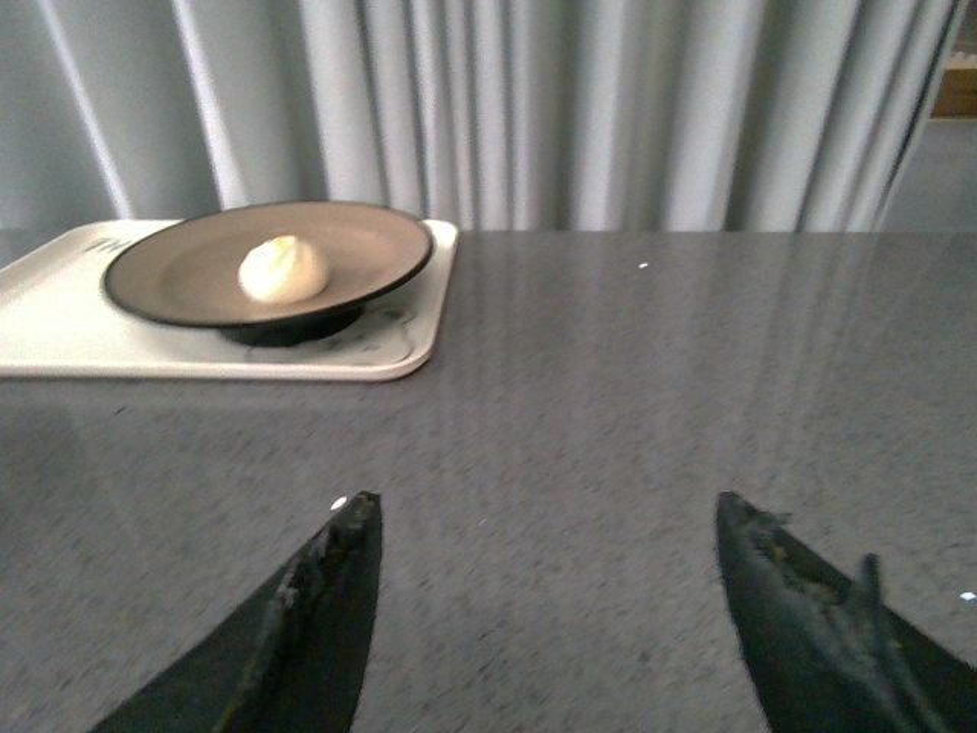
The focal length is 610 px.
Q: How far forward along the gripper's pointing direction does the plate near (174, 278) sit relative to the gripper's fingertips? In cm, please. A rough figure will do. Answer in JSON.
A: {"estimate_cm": 34}
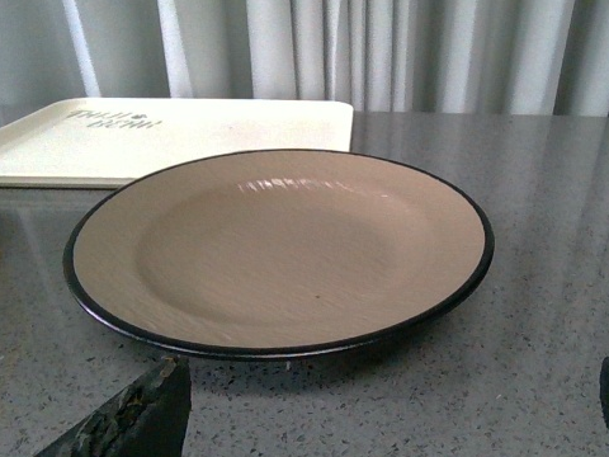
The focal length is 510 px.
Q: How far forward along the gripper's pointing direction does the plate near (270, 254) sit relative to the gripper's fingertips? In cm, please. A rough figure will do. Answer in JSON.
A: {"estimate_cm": 20}
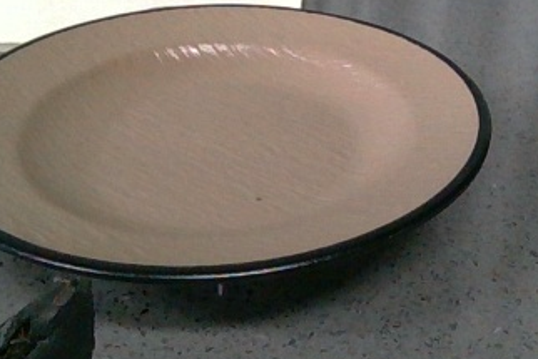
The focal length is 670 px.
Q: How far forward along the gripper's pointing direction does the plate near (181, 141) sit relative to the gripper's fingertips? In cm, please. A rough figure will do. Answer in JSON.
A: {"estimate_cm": 20}
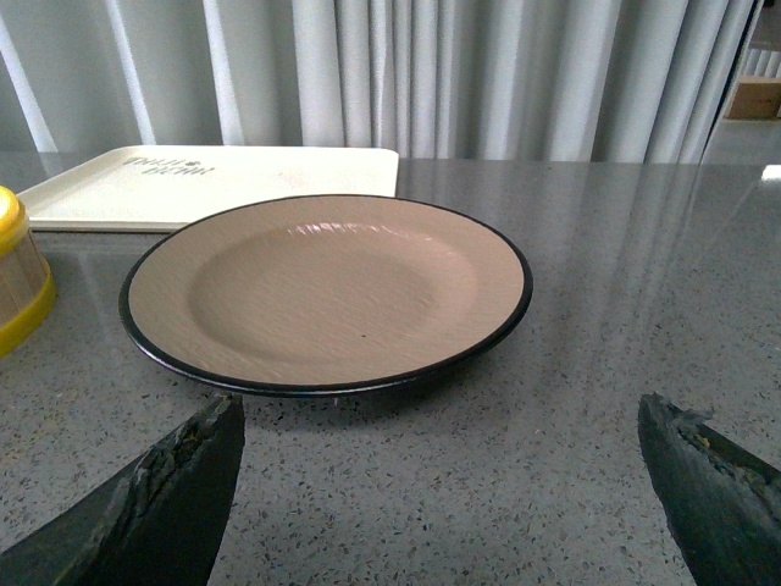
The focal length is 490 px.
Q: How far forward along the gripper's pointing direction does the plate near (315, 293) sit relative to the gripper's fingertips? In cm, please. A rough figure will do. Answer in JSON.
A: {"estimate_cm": 20}
